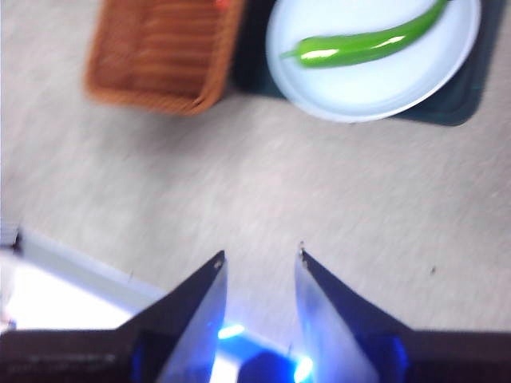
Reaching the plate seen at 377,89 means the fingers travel five inches right, one inch up and eleven inches forward.
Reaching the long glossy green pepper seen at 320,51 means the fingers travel two inches right, three inches up and eleven inches forward.
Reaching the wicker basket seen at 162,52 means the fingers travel five inches left, three inches up and sixteen inches forward.
